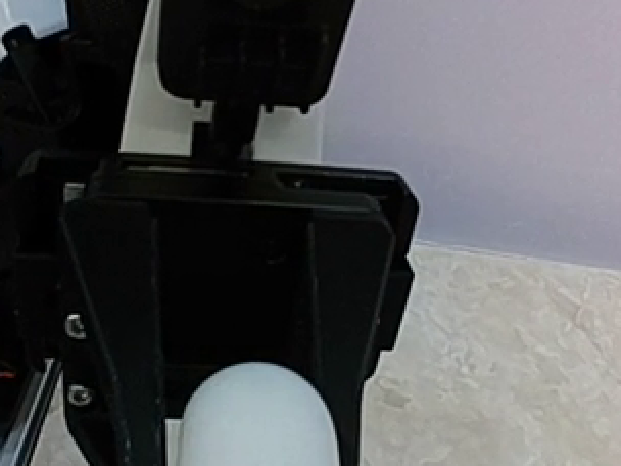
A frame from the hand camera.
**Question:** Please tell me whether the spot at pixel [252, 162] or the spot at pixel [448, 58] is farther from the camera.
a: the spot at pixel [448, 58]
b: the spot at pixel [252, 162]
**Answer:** a

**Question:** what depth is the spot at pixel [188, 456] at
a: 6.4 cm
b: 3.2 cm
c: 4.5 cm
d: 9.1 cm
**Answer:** d

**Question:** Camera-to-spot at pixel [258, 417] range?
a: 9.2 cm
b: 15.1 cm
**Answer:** a

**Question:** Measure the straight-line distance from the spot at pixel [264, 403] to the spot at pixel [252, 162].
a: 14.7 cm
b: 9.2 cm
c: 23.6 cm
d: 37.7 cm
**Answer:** b

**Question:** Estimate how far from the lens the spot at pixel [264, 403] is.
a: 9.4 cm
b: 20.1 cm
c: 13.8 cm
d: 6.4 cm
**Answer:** a

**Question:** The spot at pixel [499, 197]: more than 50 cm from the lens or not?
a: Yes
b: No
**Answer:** a

